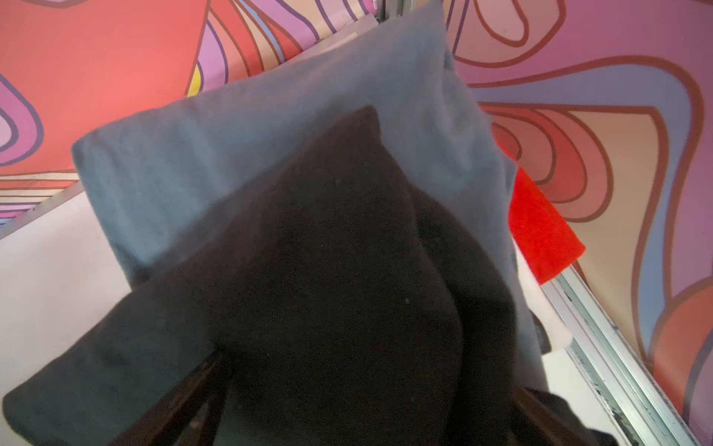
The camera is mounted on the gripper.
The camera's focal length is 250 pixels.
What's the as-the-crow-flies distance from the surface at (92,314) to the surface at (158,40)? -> 10.5 inches.
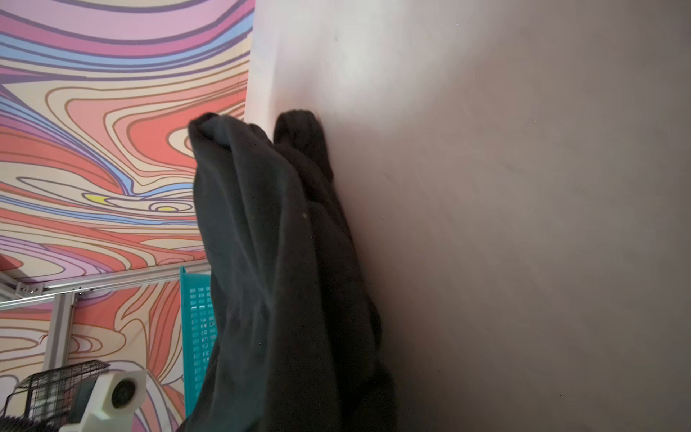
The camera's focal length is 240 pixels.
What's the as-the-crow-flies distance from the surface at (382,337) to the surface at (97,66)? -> 15.7 inches.
